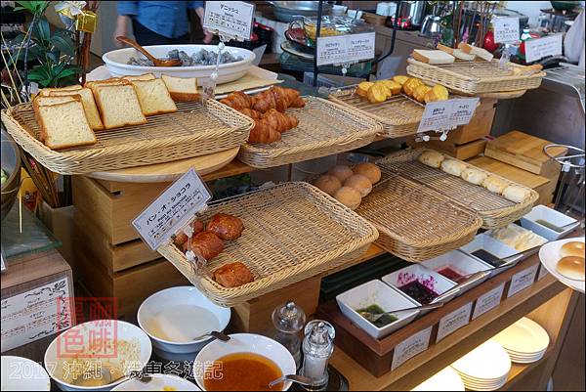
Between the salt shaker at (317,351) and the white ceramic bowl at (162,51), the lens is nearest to the salt shaker.
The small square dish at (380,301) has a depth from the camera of 192 cm.
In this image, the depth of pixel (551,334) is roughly 238 cm.
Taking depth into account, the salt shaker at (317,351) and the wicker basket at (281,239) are 24 cm apart.
